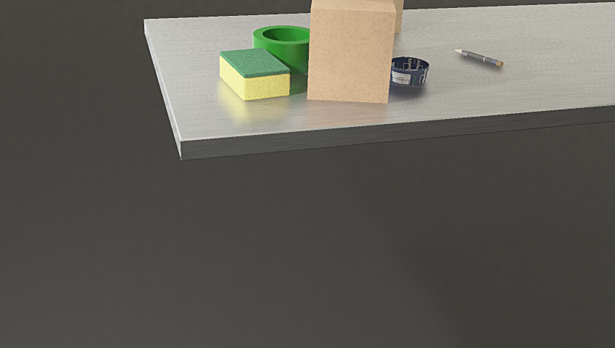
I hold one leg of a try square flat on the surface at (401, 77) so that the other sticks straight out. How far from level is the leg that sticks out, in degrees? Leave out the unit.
8
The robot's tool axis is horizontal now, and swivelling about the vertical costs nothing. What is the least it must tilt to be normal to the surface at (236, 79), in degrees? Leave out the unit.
1
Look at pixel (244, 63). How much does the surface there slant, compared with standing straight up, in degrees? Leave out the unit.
90
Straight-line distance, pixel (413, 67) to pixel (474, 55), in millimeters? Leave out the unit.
142
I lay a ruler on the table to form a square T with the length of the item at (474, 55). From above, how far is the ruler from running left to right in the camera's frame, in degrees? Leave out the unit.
42
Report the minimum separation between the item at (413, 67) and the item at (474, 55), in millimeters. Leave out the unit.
137
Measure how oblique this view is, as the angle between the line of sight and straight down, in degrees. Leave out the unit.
63
